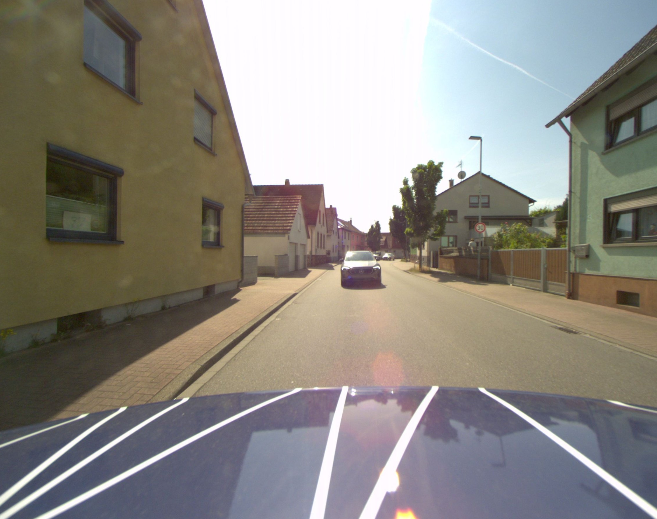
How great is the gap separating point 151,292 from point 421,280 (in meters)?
13.9

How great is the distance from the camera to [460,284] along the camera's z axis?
1389 cm

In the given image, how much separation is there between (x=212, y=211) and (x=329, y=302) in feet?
15.1

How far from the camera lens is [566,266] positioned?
28.2ft

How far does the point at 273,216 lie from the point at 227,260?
9850 mm

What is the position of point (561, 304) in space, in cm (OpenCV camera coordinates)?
(772, 147, 829)

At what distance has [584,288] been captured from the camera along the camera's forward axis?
299 inches

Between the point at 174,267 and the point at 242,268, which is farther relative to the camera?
the point at 242,268

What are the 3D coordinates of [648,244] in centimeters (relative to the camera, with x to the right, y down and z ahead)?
(775, -36, 589)

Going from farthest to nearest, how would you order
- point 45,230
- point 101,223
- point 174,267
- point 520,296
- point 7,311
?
point 520,296 → point 174,267 → point 101,223 → point 45,230 → point 7,311

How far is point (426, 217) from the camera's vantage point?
18.2 meters

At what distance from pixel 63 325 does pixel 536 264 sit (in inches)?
537

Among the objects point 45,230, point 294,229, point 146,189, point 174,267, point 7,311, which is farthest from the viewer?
point 294,229

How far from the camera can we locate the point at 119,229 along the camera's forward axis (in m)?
5.19

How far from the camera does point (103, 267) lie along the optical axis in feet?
16.1

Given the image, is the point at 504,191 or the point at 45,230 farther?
the point at 504,191

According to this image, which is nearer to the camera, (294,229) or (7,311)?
(7,311)

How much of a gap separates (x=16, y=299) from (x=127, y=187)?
96.5 inches

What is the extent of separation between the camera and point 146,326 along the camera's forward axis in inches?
227

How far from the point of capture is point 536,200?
25386 millimetres

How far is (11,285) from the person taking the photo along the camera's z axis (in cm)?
370

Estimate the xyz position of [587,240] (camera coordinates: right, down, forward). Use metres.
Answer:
(7.89, -0.56, 7.55)

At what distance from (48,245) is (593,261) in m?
12.3
